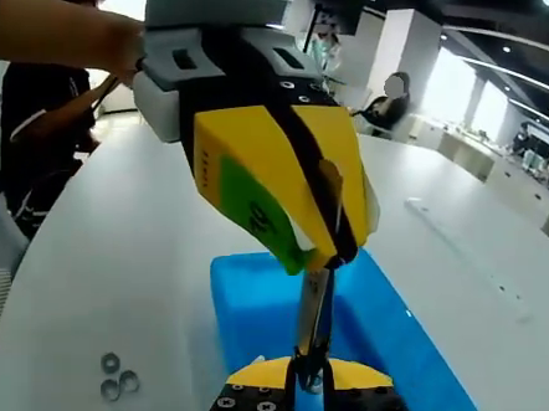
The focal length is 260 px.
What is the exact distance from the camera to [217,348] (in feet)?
0.536

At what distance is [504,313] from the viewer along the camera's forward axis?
0.691 feet

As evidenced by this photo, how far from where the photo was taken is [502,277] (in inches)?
10.83

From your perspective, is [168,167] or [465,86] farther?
[465,86]

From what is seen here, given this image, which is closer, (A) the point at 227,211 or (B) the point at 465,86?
(A) the point at 227,211

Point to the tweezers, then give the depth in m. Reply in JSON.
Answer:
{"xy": [314, 304], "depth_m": 0.082}

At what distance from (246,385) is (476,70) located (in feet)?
18.523

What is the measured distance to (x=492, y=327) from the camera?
0.193 m

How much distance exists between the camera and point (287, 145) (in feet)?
0.228

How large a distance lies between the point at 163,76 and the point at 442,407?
21.7 cm

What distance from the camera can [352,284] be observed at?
0.203 metres

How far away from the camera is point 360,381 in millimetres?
74

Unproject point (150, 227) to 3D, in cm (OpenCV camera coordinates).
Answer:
(-13.8, 2.1, 26.9)

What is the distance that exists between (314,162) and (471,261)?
1.209 ft

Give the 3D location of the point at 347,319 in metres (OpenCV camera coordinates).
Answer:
(0.059, 0.094, 0.196)

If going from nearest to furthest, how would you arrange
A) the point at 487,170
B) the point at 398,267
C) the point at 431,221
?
the point at 398,267 → the point at 431,221 → the point at 487,170

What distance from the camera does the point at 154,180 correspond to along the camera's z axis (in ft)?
1.194

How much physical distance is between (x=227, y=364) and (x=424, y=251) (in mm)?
282
